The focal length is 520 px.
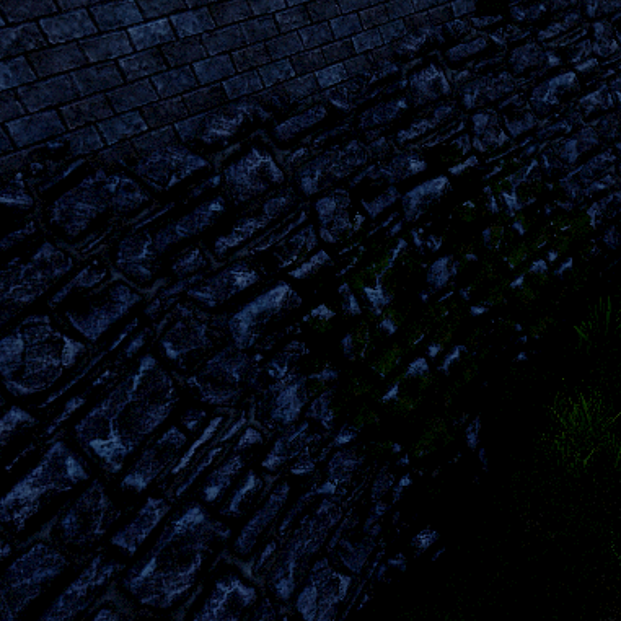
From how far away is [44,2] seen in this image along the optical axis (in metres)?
3.99

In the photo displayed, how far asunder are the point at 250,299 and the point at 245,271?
243 mm

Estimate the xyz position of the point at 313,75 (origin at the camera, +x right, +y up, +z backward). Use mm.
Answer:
(55, 2243, -5051)

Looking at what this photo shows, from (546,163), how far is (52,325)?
560 cm

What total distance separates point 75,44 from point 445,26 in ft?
12.6

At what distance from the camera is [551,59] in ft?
20.9

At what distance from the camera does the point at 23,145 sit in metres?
3.99

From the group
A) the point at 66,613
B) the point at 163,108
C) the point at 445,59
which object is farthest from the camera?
the point at 445,59

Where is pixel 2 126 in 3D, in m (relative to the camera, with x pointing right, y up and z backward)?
(-2.15, 1.30, -3.92)

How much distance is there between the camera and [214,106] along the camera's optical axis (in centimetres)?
462

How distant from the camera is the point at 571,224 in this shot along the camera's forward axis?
6300mm

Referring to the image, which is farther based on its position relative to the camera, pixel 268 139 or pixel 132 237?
pixel 268 139

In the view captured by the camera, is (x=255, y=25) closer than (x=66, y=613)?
No

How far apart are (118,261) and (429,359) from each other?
3.03m

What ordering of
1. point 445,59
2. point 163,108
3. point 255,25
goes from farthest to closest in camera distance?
point 445,59, point 255,25, point 163,108

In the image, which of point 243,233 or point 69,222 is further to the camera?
point 243,233

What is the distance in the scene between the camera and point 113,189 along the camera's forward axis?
13.8 feet

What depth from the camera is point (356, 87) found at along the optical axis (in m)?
5.25

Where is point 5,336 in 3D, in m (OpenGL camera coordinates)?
(-2.10, -0.18, -3.84)

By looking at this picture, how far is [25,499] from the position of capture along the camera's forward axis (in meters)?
3.78

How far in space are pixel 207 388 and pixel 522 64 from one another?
5.28 metres

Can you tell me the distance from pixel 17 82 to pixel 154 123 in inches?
36.9

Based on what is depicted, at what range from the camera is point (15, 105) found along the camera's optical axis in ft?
12.9
